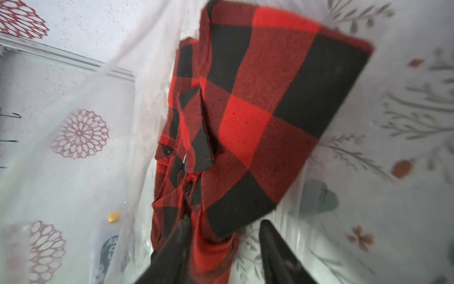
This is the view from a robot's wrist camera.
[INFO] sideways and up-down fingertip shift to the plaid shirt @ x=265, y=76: 2.0cm to the right, then 7.8cm up
